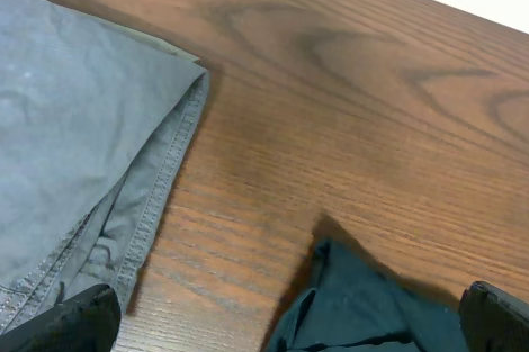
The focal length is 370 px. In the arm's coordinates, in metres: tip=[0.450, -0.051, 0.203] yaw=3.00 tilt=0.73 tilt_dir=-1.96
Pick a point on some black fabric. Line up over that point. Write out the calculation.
Black fabric: pixel (359, 326)
Spot straight below the gripper: (233, 276)
Gap right in the picture ≈ 0.105 m
Gap up in the picture ≈ -0.040 m
Picture right, in the arm's axes = (cos(yaw), sin(yaw)) = (cos(3.00), sin(3.00)) = (-0.990, 0.141)
Picture up, in the arm's axes = (-sin(yaw), cos(yaw)) = (-0.141, -0.990)
Move = gap right × picture right + gap up × picture up = 0.105 × (-0.990, 0.141) + (-0.040) × (-0.141, -0.990) = (-0.098, 0.054) m
New position = tip + move = (0.450, -0.051) + (-0.098, 0.054) = (0.352, 0.003) m
Length of the move = √((-0.098)² + 0.054²) = 0.112 m
Already lined up (within 0.02 m)? 0.112 ≥ 0.02, so no
